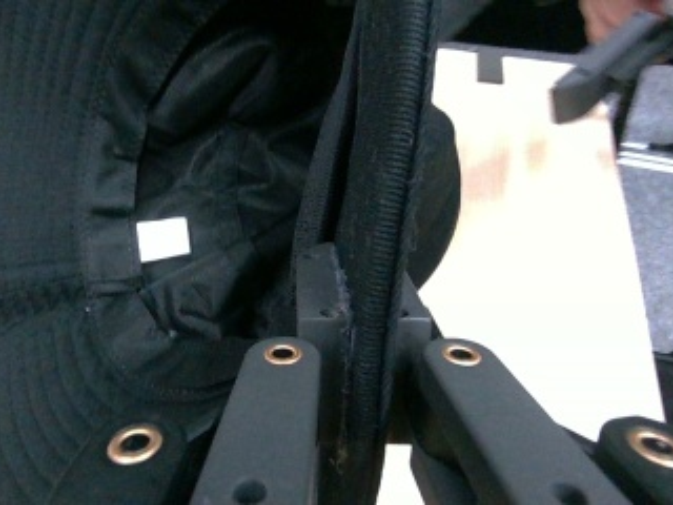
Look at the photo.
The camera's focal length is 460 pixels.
Input: Point to the small white label, then give the depth in inches.
Output: (162, 240), 9.9 in
Input: Estimate how far from the lens the point at (493, 221) is.
Output: 11.2 in.
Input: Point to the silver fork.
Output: Silver fork not found.
